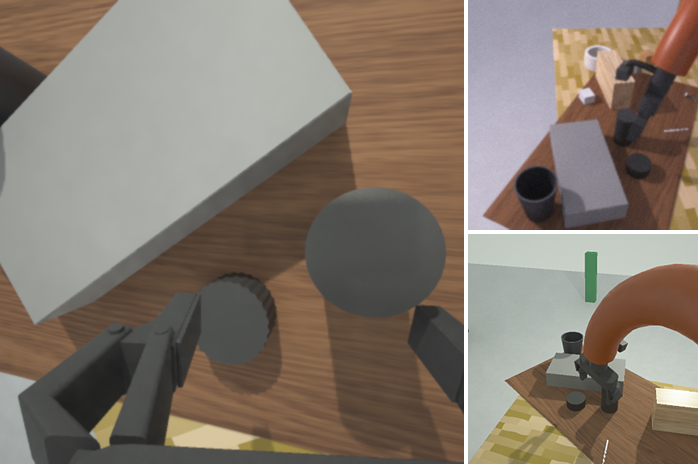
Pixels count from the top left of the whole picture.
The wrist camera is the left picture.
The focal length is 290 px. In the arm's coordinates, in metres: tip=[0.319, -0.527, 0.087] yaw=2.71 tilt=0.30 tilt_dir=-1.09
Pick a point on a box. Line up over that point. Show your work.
Box: pixel (146, 140)
Going straight down, the gripper lands at: (314, 278)
Error right in the picture ~ -0.096 m
Error up in the picture ~ 0.081 m
Picture right, in the arm's axes = (cos(yaw), sin(yaw)) = (cos(2.71), sin(2.71)) = (-0.908, 0.418)
Picture up, in the arm's axes = (-sin(yaw), cos(yaw)) = (-0.418, -0.908)
Move = error right * picture right + error up * picture up = -0.096 * (-0.908, 0.418) + 0.081 * (-0.418, -0.908) = (0.053, -0.114) m
New position = tip + move = (0.319, -0.527) + (0.053, -0.114) = (0.372, -0.641) m
Length of the move = sqrt(0.053**2 + (-0.114)**2) = 0.126 m
Lined up before the move (within 0.02 m)? 0.126 >= 0.02, so no
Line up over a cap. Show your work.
Cap: pixel (235, 318)
Going straight down, the gripper lands at: (314, 278)
Error right in the picture ~ -0.047 m
Error up in the picture ~ -0.025 m
Picture right, in the arm's axes = (cos(yaw), sin(yaw)) = (cos(2.71), sin(2.71)) = (-0.908, 0.418)
Picture up, in the arm's axes = (-sin(yaw), cos(yaw)) = (-0.418, -0.908)
Move = error right * picture right + error up * picture up = -0.047 * (-0.908, 0.418) + (-0.025) * (-0.418, -0.908) = (0.053, 0.003) m
New position = tip + move = (0.319, -0.527) + (0.053, 0.003) = (0.372, -0.524) m
Length of the move = sqrt(0.053**2 + 0.003**2) = 0.053 m
Lined up before the move (within 0.02 m)? 0.053 >= 0.02, so no
